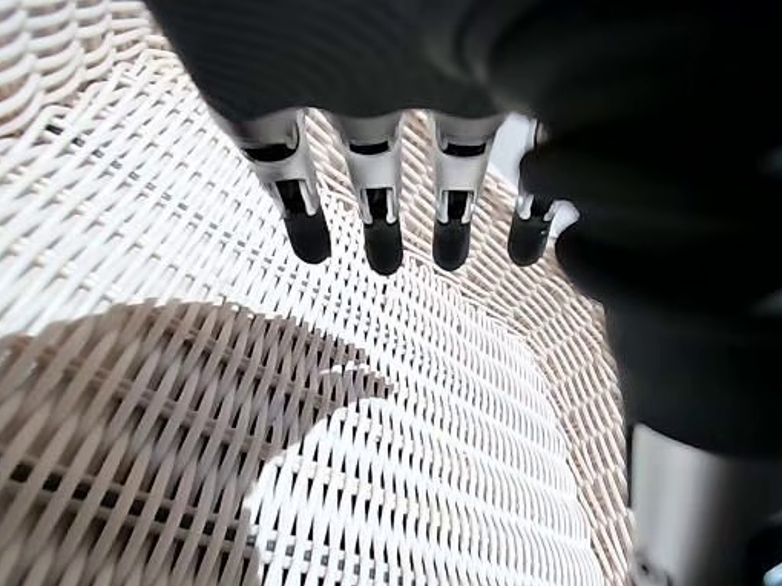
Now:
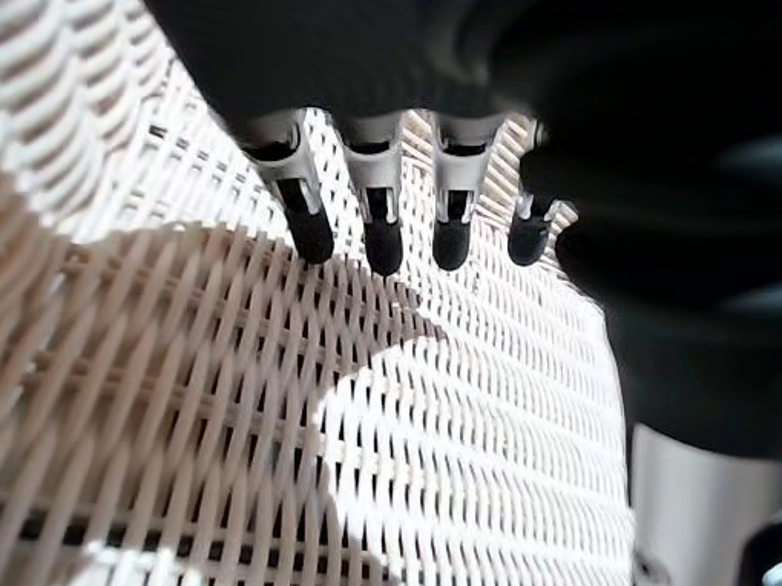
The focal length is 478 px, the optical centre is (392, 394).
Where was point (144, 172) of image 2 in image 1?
[32, 158]
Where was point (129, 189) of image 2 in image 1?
[11, 168]
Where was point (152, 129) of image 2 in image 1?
[49, 127]
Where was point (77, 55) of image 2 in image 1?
out of view
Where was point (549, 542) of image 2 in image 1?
[416, 538]
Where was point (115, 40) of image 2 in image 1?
[13, 45]
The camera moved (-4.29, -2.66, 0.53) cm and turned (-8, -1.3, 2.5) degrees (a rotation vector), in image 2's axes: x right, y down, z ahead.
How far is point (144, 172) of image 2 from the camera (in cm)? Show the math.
Same point in image 1: (32, 158)
Lens distortion: small
Without the rotation = (32, 158) rotated by (8, 1.3, -2.5) degrees = (8, 91)
Shift in x = 8 - 144 = -136 px
Pixels from centre = 8 - 392 = -384 px
Depth = (focal length × move right - pixels from centre × move ahead) / shift = (478 × (-4.29) - (-384) × 0.53) / (-136) = (-2050.62 - (-203.52)) / (-136) = -1847.1 / (-136) = 13.6 cm
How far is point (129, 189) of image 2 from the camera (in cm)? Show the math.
Same point in image 1: (11, 168)
Lens distortion: small
Without the rotation = (11, 168) rotated by (8, 1.3, -2.5) degrees = (-12, 104)
Shift in x = -12 - 129 = -141 px
Pixels from centre = -12 - 392 = -404 px
Depth = (focal length × move right - pixels from centre × move ahead) / shift = (478 × (-4.29) - (-404) × 0.53) / (-141) = (-2050.62 - (-214.12)) / (-141) = -1836.5 / (-141) = 13.0 cm
